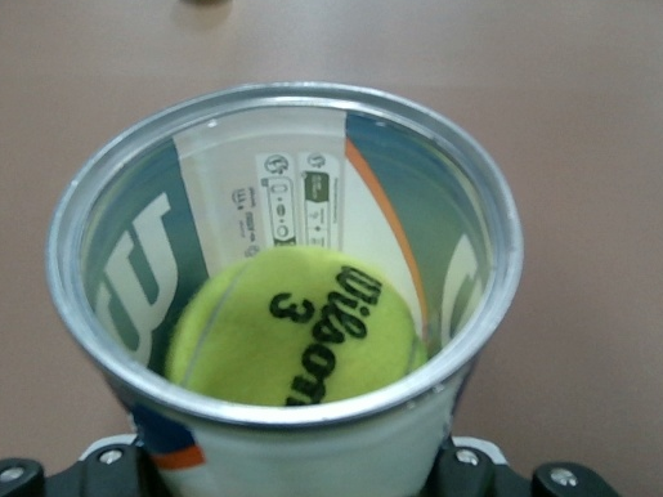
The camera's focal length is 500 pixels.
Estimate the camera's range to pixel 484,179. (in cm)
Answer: Estimated at 11.3 cm.
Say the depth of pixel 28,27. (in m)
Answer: That's 0.524 m.
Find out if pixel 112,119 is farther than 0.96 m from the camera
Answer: No.
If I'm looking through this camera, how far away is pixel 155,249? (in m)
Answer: It's roughly 0.138 m from the lens.
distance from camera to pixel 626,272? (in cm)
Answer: 32.9 cm.
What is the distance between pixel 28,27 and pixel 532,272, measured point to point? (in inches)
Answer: approx 21.9 in
